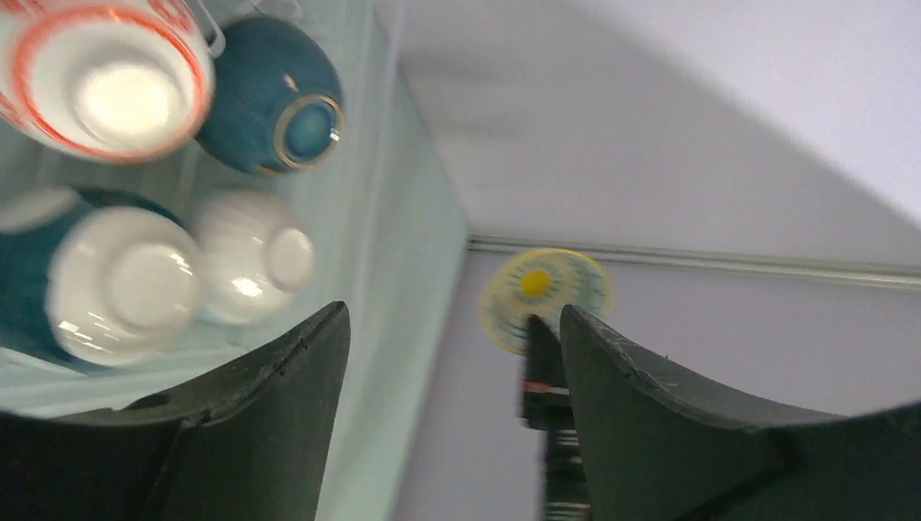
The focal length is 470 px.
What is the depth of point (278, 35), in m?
0.331
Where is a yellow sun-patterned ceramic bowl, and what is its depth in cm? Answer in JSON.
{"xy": [551, 277], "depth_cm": 45.1}
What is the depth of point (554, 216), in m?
0.916
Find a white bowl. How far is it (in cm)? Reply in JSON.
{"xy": [248, 232], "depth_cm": 34.9}
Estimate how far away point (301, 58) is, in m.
0.336
